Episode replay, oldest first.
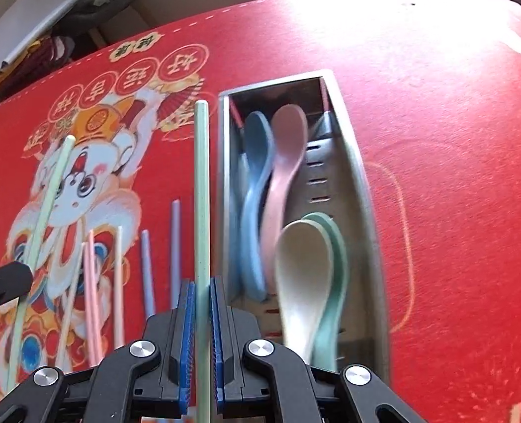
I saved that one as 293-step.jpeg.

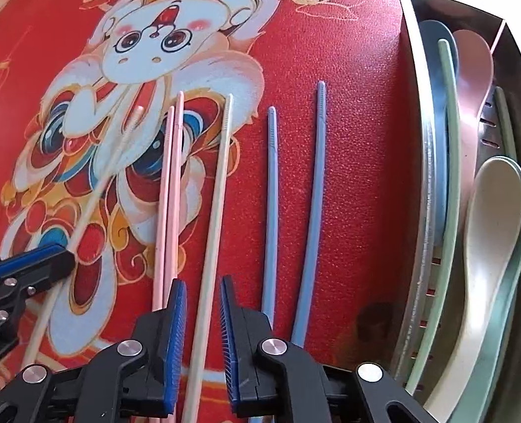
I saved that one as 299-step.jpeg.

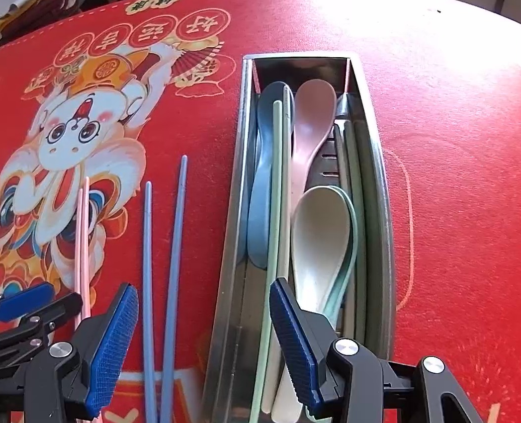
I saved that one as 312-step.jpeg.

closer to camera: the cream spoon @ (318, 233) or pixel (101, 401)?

Pixel (101, 401)

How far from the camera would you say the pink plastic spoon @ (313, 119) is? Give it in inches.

9.1 inches

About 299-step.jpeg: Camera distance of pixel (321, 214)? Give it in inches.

6.2 inches

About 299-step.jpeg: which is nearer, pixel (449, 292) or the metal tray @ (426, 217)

The metal tray @ (426, 217)

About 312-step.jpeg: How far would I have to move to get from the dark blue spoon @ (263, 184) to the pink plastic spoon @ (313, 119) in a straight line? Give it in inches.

2.8 inches

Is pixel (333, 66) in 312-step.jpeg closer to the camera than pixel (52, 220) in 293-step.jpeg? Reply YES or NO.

YES

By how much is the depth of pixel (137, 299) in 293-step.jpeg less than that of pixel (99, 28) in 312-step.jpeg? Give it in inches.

6.3 inches

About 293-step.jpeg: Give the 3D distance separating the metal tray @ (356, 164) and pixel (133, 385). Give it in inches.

6.8 inches

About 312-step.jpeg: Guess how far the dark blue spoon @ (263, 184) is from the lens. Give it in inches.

8.1 inches

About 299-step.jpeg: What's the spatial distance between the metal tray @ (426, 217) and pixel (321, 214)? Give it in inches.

2.3 inches

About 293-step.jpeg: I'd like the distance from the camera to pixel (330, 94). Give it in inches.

8.7 inches

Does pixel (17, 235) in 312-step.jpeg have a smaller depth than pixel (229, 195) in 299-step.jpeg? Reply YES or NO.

NO

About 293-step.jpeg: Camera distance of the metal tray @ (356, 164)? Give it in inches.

7.5 inches

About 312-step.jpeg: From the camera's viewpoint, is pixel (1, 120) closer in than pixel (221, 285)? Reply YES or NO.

NO

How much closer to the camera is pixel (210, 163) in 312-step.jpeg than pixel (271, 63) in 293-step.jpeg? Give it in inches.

2.8 inches

